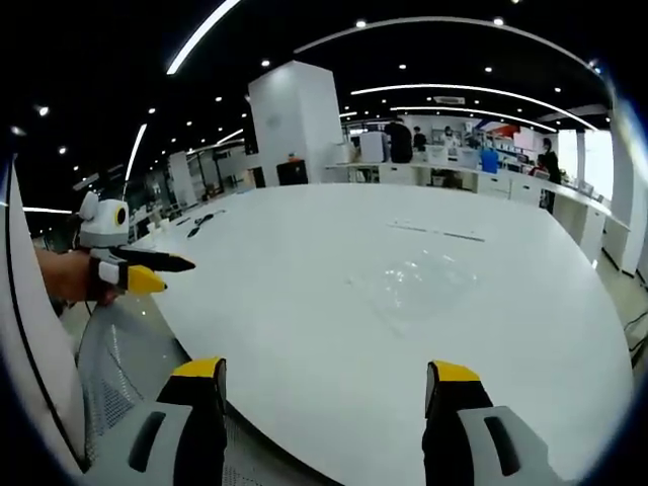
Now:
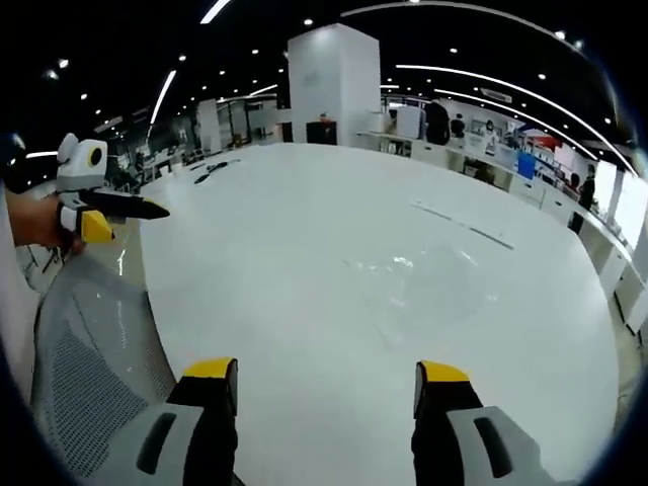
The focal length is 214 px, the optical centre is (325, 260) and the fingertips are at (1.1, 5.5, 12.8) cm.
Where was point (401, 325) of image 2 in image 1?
[404, 318]
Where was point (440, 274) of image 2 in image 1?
[427, 276]
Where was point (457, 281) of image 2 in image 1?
[442, 278]
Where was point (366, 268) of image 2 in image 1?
[364, 283]
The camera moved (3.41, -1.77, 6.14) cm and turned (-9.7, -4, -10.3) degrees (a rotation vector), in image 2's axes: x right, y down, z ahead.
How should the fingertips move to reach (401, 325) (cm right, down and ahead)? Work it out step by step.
In image 1: (404, 318)
Lens distortion: too large to triangulate
Estimated depth: about 22.9 cm
Right of the camera: about 8.9 cm
Down from the camera: about 7.5 cm
Offset = (right, down, depth) - fingertips = (8.9, 7.5, 22.9) - (1.1, 5.5, 12.8) = (7.8, 2.0, 10.1) cm
Between the fingers? no
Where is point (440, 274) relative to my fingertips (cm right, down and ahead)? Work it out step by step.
In image 1: (427, 276)
Lens distortion: too large to triangulate
Estimated depth: about 29.0 cm
Right of the camera: about 17.5 cm
Down from the camera: about 2.2 cm
Offset = (right, down, depth) - fingertips = (17.5, 2.2, 29.0) - (1.1, 5.5, 12.8) = (16.4, -3.3, 16.2) cm
Between the fingers? no
